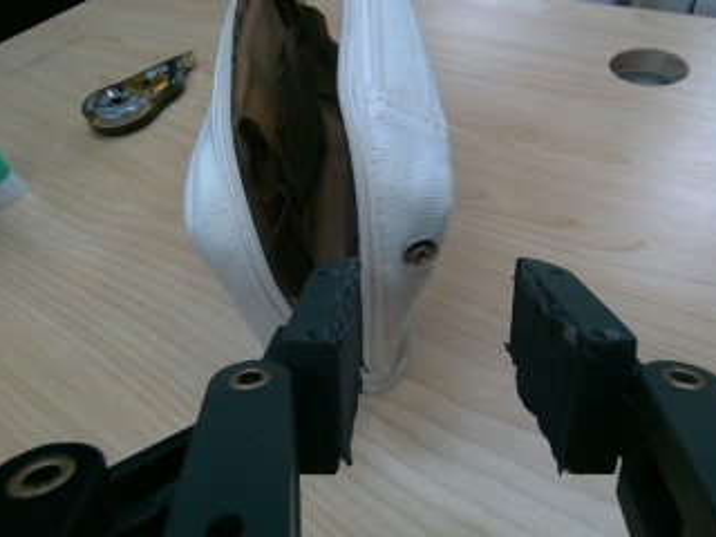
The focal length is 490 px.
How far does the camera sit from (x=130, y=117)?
0.348m

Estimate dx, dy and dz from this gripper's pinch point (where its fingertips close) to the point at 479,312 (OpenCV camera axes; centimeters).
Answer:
(3.7, 1.3, 10.2)

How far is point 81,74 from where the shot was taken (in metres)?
0.422

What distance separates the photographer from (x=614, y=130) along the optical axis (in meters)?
0.275

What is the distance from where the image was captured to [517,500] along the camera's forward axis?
0.163 metres

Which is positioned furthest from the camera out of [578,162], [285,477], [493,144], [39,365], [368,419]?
[493,144]

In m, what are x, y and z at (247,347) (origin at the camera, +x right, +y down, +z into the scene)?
(-0.049, 0.035, 0.221)

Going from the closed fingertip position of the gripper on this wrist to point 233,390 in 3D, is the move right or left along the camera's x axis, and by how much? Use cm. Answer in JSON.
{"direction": "left", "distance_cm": 3.4}

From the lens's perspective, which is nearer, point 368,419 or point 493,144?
point 368,419

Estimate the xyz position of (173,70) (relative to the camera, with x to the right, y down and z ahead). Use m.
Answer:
(-0.137, -0.148, 0.374)

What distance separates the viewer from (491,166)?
0.895 ft

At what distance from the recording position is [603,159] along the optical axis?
26.1 cm

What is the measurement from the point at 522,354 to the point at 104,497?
0.069 meters

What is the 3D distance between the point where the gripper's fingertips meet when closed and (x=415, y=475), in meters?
0.093

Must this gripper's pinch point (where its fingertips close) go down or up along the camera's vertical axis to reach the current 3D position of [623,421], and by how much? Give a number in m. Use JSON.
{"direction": "down", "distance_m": 0.017}

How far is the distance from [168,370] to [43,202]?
0.168 metres

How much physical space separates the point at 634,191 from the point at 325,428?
23.7cm

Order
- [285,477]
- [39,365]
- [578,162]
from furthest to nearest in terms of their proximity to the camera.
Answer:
1. [578,162]
2. [39,365]
3. [285,477]

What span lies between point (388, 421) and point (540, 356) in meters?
0.117

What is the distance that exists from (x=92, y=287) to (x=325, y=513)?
0.171 meters

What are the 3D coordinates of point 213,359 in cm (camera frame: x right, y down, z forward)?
(-6.3, 4.0, 22.1)

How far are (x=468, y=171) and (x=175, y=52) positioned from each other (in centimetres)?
29.5

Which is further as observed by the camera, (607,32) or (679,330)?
(607,32)

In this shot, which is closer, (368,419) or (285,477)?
(285,477)

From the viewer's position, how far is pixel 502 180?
0.264 meters

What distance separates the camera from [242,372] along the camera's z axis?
67 millimetres

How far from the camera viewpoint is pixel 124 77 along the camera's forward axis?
1.337ft
